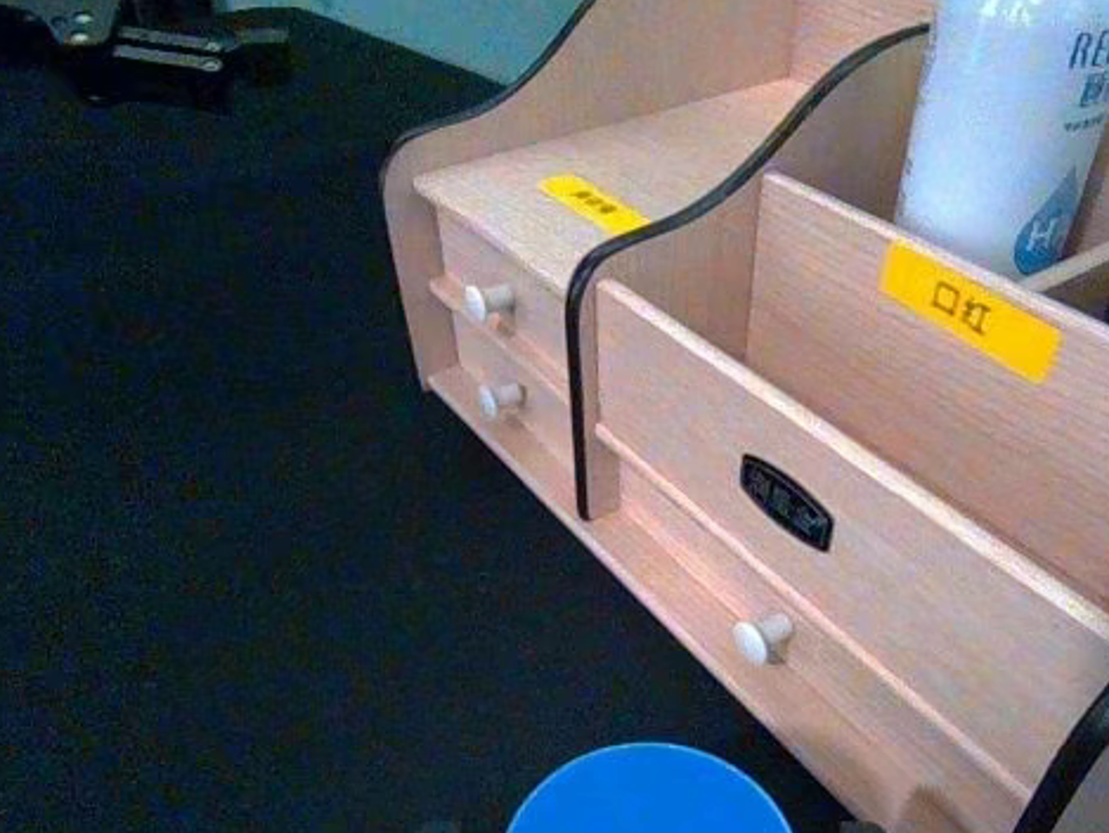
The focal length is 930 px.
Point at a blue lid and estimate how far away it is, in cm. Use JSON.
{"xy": [630, 827], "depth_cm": 14.7}
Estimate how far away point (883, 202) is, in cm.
29.6
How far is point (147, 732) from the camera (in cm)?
25.8
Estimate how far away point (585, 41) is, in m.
0.32
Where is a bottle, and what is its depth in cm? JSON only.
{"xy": [1025, 69], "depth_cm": 20.2}
